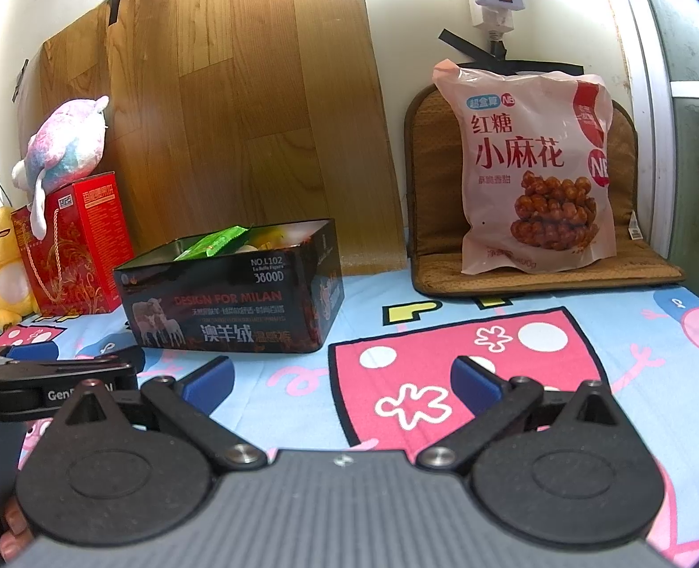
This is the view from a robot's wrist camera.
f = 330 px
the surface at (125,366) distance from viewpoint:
12.4 cm
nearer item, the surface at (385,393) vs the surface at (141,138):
the surface at (385,393)
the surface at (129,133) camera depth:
38.8 cm
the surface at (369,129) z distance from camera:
36.3 cm
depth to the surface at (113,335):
30.7 cm
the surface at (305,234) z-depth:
34.2 cm
